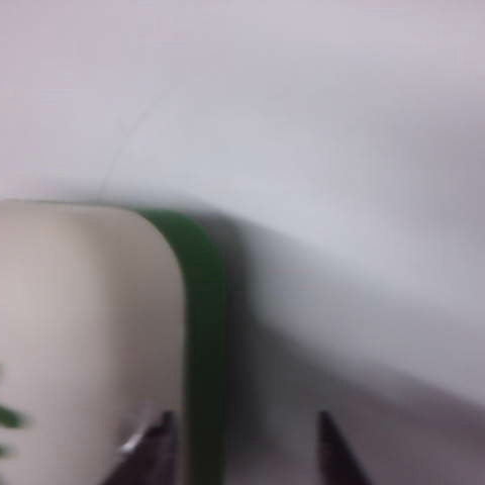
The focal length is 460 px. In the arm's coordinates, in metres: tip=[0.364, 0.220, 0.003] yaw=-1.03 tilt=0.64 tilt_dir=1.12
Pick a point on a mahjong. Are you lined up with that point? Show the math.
Mahjong: at (61, 333)
Where the gripper would land, going straight down: (322, 359)
Gap right in the picture ≈ -0.039 m
Gap up in the picture ≈ 0.016 m
Picture right, in the arm's axes = (cos(yaw), sin(yaw)) = (cos(-1.03), sin(-1.03)) = (0.515, -0.857)
Picture up, in the arm's axes = (-sin(yaw), cos(yaw)) = (0.857, 0.515)
Move = gap right · picture right + gap up · picture up = -0.039 · (0.515, -0.857) + 0.016 · (0.857, 0.515) = (-0.006, 0.042) m
Goal = tip + move = (0.364, 0.220) + (-0.006, 0.042) = (0.358, 0.262) m
Distance to move = √((-0.006)² + 0.042²) = 0.042 m
Lined up (within 0.02 m)? 0.042 ≥ 0.02, so no
